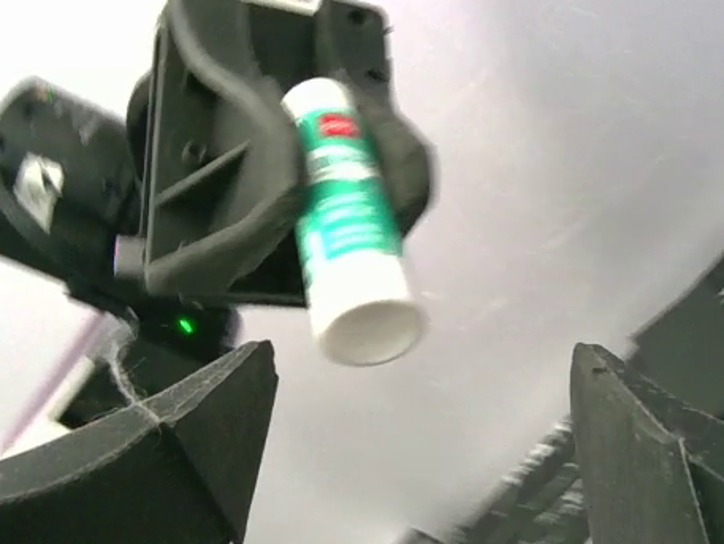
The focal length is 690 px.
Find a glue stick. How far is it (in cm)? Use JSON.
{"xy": [366, 316], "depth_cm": 12.0}
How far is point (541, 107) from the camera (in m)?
0.702
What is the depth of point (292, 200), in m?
0.134
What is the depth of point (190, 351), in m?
0.289
